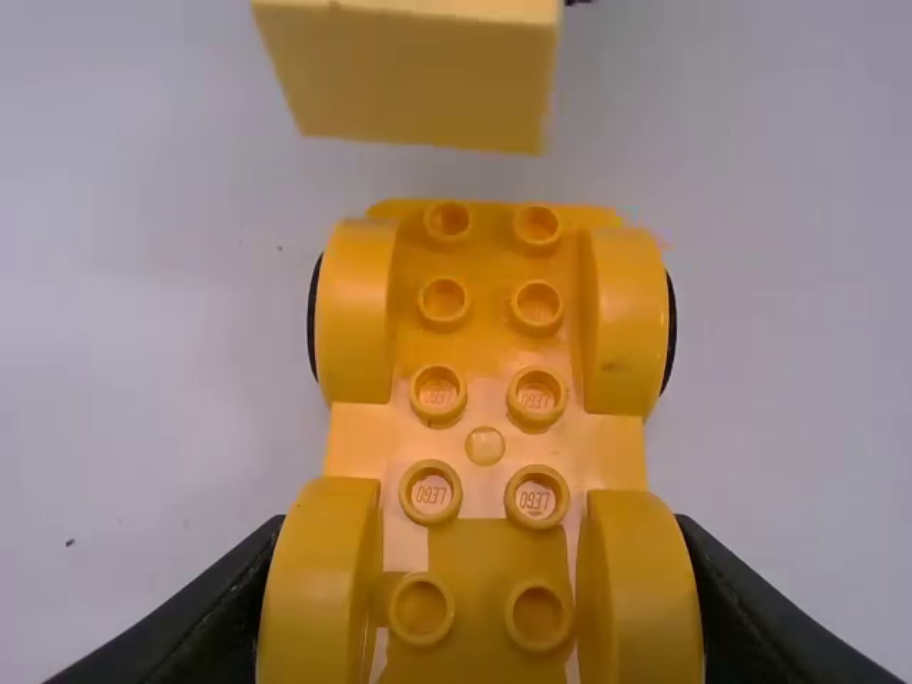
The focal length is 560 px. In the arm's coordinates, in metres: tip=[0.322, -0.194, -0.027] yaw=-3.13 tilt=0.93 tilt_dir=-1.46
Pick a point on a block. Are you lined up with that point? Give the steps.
Block: at (413, 79)
Where the gripper would land if lowered vertically: (471, 549)
Offset right in the picture ≈ 0.003 m
Offset up in the picture ≈ 0.046 m
Picture right, in the arm's axes = (cos(yaw), sin(yaw)) = (cos(-3.13), sin(-3.13)) = (-1.000, -0.012)
Picture up, in the arm's axes = (-sin(yaw), cos(yaw)) = (0.012, -1.000)
Move = offset right × picture right + offset up × picture up = 0.003 × (-1.000, -0.012) + 0.046 × (0.012, -1.000) = (-0.002, -0.046) m
Goal = tip + move = (0.322, -0.194) + (-0.002, -0.046) = (0.320, -0.240) m
Distance to move = √((-0.002)² + (-0.046)²) = 0.046 m
Lined up (within 0.02 m)? 0.046 ≥ 0.02, so no
